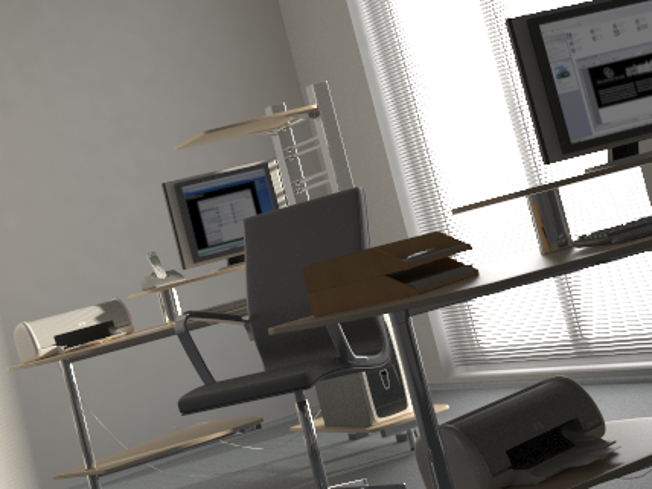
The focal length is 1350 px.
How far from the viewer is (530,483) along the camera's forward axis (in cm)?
289

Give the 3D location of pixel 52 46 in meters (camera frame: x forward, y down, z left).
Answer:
(7.26, -1.06, 1.46)

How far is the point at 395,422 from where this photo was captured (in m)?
5.42

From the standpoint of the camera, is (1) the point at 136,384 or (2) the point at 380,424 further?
(1) the point at 136,384

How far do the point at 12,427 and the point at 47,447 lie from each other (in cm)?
20

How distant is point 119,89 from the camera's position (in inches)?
291

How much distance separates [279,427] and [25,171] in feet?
6.28

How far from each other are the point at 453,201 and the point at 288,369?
9.75 ft

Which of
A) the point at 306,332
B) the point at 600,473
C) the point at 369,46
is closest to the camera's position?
the point at 600,473

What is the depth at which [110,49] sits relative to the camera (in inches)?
291

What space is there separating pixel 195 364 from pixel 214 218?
141cm

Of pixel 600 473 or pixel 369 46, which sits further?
pixel 369 46

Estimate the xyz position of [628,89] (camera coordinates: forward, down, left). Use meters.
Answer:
(3.33, -0.39, -0.76)

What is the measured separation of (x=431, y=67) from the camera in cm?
669

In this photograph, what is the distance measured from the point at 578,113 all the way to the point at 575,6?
0.90 ft

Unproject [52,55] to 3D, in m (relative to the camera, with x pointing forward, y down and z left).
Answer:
(7.25, -1.01, 1.45)

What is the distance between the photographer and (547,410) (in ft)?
10.0

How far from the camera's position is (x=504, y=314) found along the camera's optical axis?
22.3ft

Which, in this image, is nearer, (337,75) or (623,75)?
(623,75)

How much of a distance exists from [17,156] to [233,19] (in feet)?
4.83

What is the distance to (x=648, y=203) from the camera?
560cm

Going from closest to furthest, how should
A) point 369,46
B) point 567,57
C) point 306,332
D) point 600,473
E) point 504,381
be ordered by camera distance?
1. point 600,473
2. point 567,57
3. point 306,332
4. point 504,381
5. point 369,46

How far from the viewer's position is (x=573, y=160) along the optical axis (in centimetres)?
579
